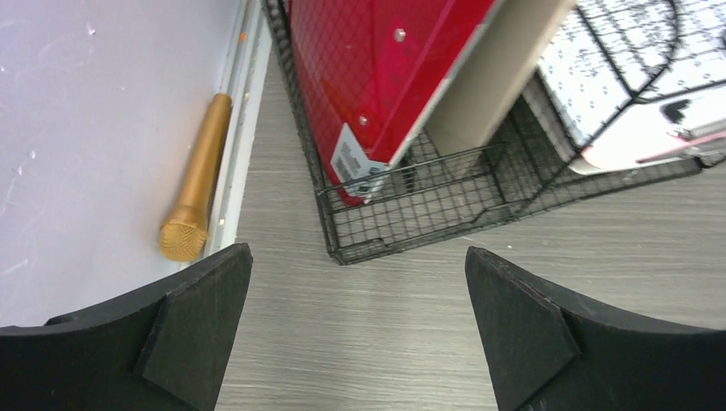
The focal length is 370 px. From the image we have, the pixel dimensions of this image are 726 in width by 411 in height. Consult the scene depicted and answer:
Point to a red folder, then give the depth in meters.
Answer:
[376, 77], 0.271 meters

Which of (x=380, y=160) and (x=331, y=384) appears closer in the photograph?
(x=380, y=160)

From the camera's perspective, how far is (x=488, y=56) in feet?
0.874

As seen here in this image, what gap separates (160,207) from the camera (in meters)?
0.400

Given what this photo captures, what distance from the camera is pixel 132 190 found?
14.01 inches

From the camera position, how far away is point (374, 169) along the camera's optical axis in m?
0.334

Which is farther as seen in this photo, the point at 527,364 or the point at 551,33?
the point at 551,33

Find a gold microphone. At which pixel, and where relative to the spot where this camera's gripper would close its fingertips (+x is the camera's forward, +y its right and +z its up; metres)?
[192,184], offset (0.276, -0.194, 0.044)

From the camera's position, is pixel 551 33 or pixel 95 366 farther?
pixel 551 33

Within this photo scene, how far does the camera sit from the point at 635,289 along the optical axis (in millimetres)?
357

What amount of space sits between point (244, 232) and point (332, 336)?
148 mm

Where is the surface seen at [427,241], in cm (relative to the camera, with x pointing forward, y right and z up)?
(38.7, 6.8, -3.6)

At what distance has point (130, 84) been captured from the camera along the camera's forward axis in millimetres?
344

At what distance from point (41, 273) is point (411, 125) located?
0.289 metres

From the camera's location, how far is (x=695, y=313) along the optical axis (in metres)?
0.346

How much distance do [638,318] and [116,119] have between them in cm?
39.0

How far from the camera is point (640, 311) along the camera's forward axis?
35.0cm

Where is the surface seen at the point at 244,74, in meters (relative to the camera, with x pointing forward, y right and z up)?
(0.492, -0.158, 0.176)

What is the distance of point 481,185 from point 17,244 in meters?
0.397
